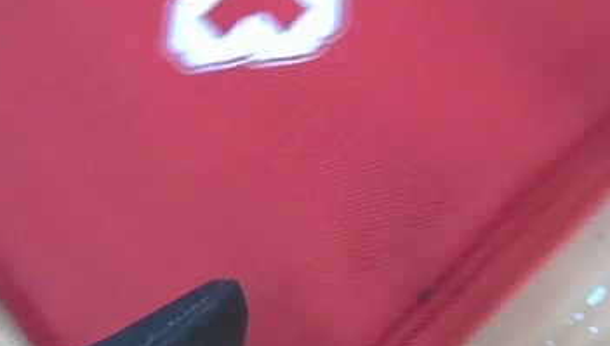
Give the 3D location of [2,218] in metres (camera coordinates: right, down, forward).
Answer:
(-0.092, 0.015, 0.252)

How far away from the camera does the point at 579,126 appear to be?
0.674 feet

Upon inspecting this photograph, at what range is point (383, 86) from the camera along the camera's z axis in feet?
0.731

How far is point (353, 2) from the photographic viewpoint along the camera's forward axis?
0.230 m

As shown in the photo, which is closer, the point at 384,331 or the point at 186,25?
the point at 384,331

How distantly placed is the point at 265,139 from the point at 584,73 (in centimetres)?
9.6

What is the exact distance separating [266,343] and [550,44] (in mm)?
119

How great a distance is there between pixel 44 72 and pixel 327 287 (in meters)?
0.116

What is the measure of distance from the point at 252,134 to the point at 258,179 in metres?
0.014

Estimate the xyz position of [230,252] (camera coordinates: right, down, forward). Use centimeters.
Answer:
(-2.1, 2.4, 22.9)

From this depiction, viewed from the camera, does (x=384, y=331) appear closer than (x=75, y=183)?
Yes

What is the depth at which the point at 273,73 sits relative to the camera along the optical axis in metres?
0.234

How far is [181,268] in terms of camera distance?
0.232 metres

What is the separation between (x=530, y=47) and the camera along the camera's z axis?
211 mm

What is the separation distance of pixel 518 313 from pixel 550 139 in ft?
0.351

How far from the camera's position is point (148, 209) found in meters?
0.239

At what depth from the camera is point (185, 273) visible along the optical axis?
0.232 meters

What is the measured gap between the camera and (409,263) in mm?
214

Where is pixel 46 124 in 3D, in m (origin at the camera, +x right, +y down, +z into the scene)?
(-0.079, -0.015, 0.254)
